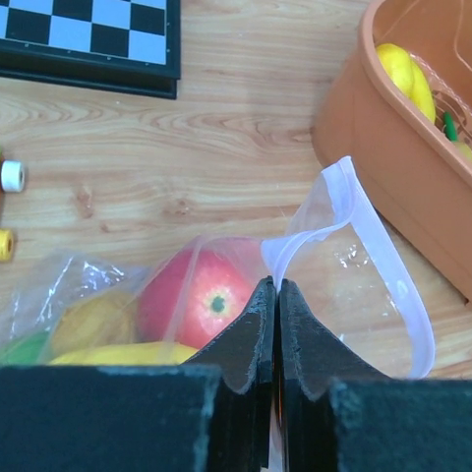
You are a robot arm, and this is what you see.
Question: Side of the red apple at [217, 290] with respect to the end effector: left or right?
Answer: Left!

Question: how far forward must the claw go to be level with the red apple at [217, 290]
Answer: Roughly 5.7 centimetres.

